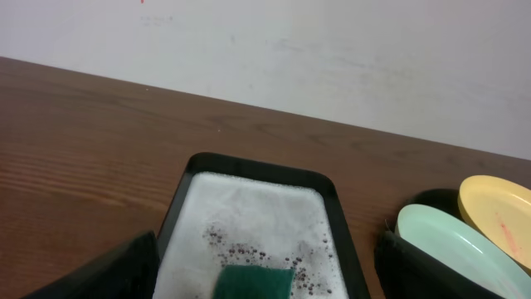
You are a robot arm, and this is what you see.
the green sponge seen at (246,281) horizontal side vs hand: Left
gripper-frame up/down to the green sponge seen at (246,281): 12.7 cm down
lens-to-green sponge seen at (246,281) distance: 22.6 cm
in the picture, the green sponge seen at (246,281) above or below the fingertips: Below
